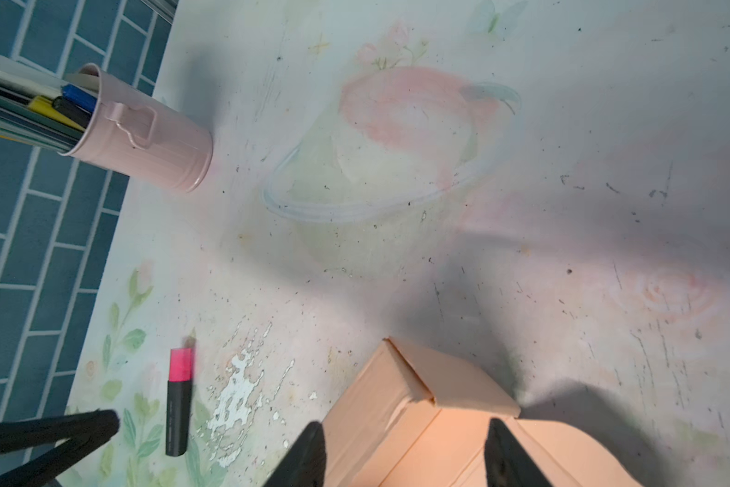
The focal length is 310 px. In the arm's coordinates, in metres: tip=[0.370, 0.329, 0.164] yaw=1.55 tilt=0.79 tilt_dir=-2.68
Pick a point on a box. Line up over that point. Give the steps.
Box: pixel (424, 474)
Where the gripper would land: (482, 375)
Error right in the image ~ -0.048 m
Error up in the image ~ -0.070 m
Image right, in the arm's axes = (cos(yaw), sin(yaw)) = (cos(1.55), sin(1.55)) = (0.021, 1.000)
Image up, in the arm's axes = (-sin(yaw), cos(yaw)) = (-1.000, 0.021)
Move = error right * image right + error up * image up = -0.048 * (0.021, 1.000) + (-0.070) * (-1.000, 0.021) = (0.069, -0.049) m
New position = tip + move = (0.370, 0.329) + (0.069, -0.049) = (0.439, 0.280) m
Distance to move = sqrt(0.069**2 + (-0.049)**2) = 0.085 m
Lined up before moving (within 0.02 m)? 0.085 >= 0.02, so no
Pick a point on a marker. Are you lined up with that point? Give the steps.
Marker: pixel (181, 355)
Where the gripper would land: (482, 375)
Error right in the image ~ -0.336 m
Error up in the image ~ -0.002 m
Image right, in the arm's axes = (cos(yaw), sin(yaw)) = (cos(1.55), sin(1.55)) = (0.021, 1.000)
Image up, in the arm's axes = (-sin(yaw), cos(yaw)) = (-1.000, 0.021)
Move = error right * image right + error up * image up = -0.336 * (0.021, 1.000) + (-0.002) * (-1.000, 0.021) = (-0.005, -0.336) m
New position = tip + move = (0.370, 0.329) + (-0.005, -0.336) = (0.365, -0.007) m
Distance to move = sqrt((-0.005)**2 + (-0.336)**2) = 0.336 m
Lined up (within 0.02 m)? 0.336 >= 0.02, so no
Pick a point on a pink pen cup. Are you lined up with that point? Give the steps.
Pink pen cup: pixel (141, 139)
Where the gripper would land: (482, 375)
Error right in the image ~ -0.344 m
Error up in the image ~ 0.214 m
Image right, in the arm's axes = (cos(yaw), sin(yaw)) = (cos(1.55), sin(1.55)) = (0.021, 1.000)
Image up, in the arm's axes = (-sin(yaw), cos(yaw)) = (-1.000, 0.021)
Move = error right * image right + error up * image up = -0.344 * (0.021, 1.000) + 0.214 * (-1.000, 0.021) = (-0.221, -0.340) m
New position = tip + move = (0.370, 0.329) + (-0.221, -0.340) = (0.149, -0.011) m
Distance to move = sqrt((-0.221)**2 + (-0.340)**2) = 0.406 m
Lined up (within 0.02 m)? 0.406 >= 0.02, so no
